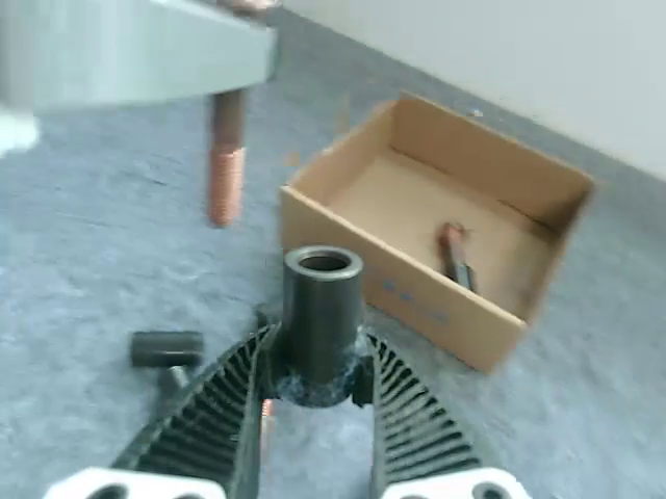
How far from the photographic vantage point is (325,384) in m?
0.108

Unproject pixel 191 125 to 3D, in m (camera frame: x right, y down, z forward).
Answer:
(-0.126, -0.103, 0.387)

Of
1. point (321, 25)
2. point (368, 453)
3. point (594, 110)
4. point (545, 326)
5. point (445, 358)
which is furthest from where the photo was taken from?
point (321, 25)

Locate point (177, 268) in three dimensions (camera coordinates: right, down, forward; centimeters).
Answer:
(-10.2, 1.2, 28.8)

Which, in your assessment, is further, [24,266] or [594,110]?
[594,110]

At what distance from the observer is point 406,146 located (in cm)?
38.5

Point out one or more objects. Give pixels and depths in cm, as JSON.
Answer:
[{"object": "box", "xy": [520, 222], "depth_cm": 35.3}, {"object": "spare black sleeve", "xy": [168, 348], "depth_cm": 23.6}]

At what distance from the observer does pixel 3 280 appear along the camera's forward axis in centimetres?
26.7

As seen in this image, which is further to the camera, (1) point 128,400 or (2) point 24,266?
(2) point 24,266

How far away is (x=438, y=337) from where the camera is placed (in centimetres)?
26.7

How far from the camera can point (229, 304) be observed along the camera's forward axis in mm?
276

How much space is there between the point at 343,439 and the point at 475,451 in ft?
0.531

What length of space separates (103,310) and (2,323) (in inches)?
1.95

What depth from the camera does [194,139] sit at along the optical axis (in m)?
0.375

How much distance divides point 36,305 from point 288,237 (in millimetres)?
145

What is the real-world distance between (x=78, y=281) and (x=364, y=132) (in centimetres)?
20.8

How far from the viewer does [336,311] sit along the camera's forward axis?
0.334 ft

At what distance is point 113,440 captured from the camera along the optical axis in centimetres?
21.8
